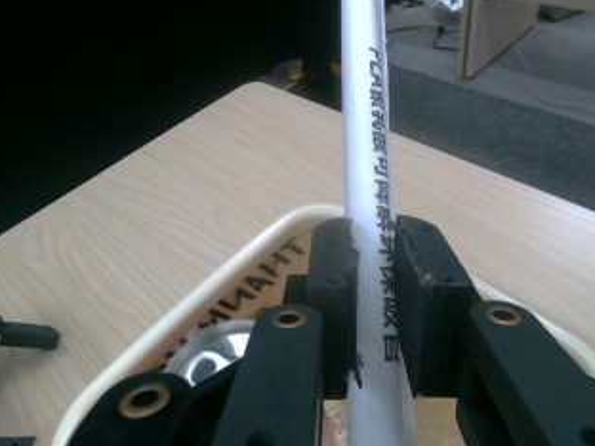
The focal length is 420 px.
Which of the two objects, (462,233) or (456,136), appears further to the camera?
(456,136)

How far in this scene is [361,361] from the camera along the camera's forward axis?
8.3 cm

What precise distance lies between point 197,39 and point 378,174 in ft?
4.184

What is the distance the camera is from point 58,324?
1.269ft

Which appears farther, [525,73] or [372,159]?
[525,73]

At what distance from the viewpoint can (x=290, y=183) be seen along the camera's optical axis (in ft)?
1.473

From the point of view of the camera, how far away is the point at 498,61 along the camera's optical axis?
1.628 metres

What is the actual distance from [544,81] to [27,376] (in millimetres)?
1751

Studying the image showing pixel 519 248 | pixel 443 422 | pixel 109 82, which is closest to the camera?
pixel 443 422

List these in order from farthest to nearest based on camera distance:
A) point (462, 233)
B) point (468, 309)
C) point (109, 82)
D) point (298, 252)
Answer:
1. point (109, 82)
2. point (462, 233)
3. point (298, 252)
4. point (468, 309)

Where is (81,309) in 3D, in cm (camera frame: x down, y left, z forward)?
(7.9, 19.5, 39.4)

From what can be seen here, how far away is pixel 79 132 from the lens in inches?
41.10

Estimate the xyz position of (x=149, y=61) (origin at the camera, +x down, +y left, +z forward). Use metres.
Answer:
(-0.426, 0.387, 1.125)

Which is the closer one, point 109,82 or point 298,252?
point 298,252

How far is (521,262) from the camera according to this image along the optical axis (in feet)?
1.075

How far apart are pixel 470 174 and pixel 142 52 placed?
98.4 centimetres

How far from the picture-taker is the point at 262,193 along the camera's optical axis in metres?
0.447

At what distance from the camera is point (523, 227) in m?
0.350

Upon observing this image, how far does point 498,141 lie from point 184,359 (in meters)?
1.397

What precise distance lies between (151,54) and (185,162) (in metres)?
0.762

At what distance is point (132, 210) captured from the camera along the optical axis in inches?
18.55

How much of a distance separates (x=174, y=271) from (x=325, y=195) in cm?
16.4

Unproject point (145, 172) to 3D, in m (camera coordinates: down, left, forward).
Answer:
(-0.061, 0.180, 0.512)
